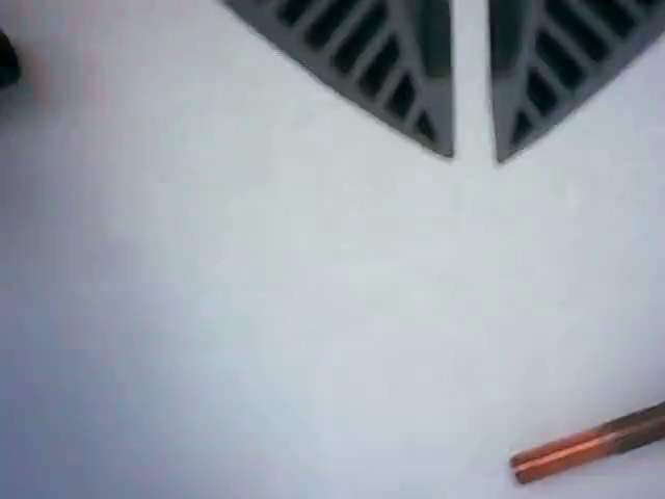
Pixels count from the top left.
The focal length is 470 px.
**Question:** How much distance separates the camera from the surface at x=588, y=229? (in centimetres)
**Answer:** 28.3 centimetres.

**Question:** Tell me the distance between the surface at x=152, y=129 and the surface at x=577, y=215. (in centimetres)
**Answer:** 25.4 centimetres.

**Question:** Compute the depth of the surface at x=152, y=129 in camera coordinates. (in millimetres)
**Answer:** 272 millimetres.

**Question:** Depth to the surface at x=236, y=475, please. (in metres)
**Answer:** 0.285 metres.

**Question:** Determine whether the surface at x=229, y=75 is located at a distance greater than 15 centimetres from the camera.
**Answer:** Yes.

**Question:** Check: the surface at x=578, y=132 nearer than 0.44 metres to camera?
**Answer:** Yes.

